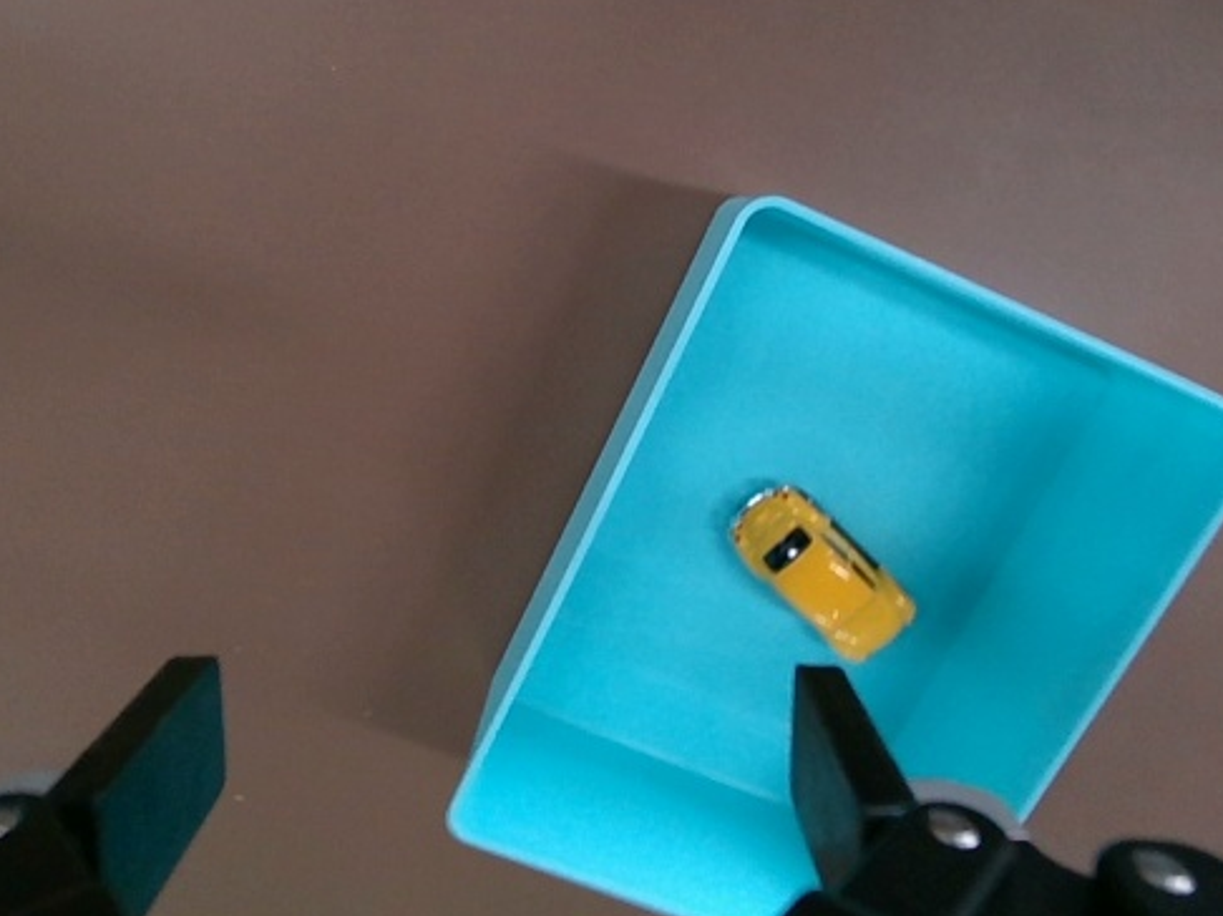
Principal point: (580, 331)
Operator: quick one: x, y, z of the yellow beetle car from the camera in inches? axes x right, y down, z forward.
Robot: (4.1, 4.2, 18.8)
